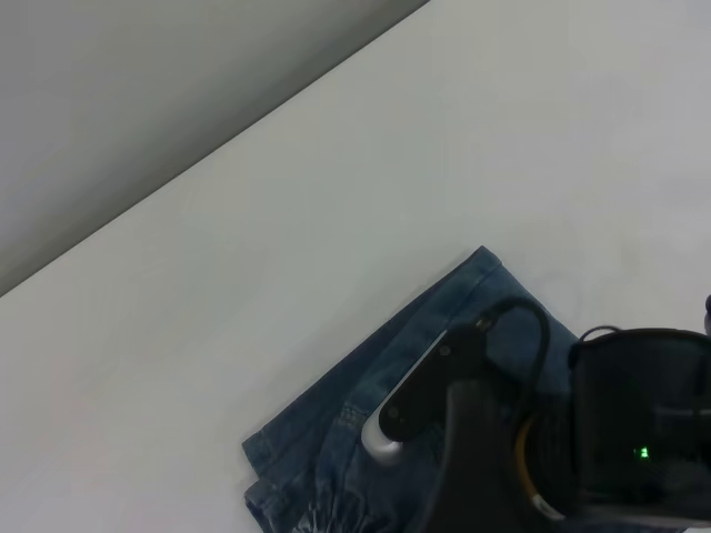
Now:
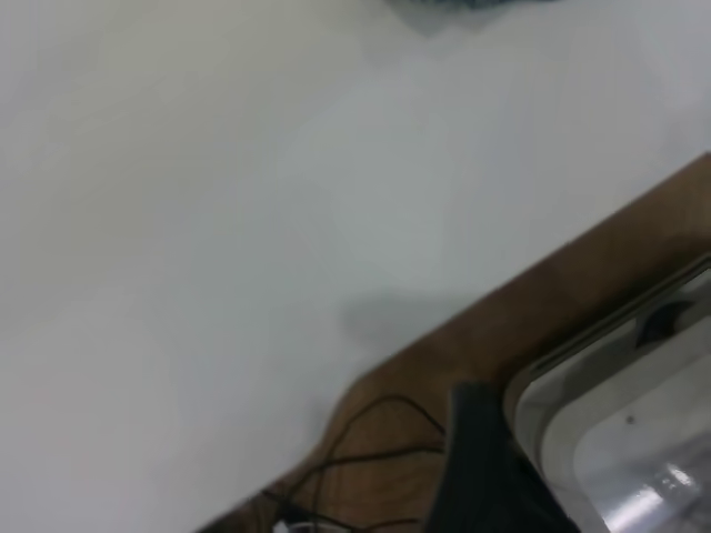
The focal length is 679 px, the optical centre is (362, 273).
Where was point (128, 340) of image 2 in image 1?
out of view
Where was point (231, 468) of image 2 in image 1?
out of view
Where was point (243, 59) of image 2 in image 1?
out of view
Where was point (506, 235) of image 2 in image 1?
out of view
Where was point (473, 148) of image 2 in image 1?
out of view
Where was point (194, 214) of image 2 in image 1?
out of view
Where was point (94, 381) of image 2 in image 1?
out of view
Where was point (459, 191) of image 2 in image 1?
out of view
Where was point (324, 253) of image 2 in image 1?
out of view
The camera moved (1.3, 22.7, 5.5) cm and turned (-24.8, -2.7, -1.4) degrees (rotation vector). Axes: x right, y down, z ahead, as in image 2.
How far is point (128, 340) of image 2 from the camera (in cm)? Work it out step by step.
Match in image 1: out of view, so can't triangulate
Depth by eye: about 46.2 cm
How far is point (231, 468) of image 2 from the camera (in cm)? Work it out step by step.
Match in image 1: out of view, so can't triangulate
Depth by eye: about 44.2 cm
